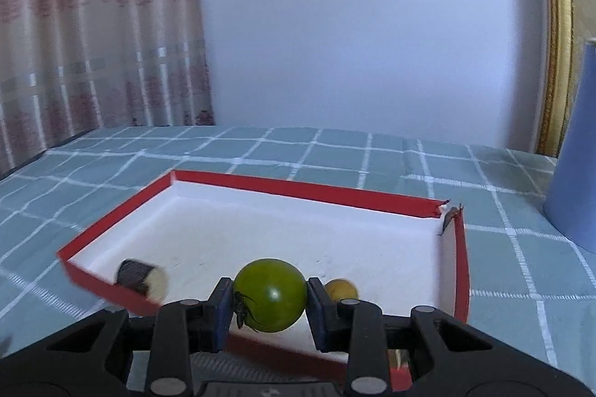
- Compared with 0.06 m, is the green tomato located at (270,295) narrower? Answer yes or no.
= yes
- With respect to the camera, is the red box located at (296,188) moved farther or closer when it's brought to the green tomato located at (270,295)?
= closer
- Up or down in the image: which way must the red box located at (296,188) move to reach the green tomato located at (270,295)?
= down
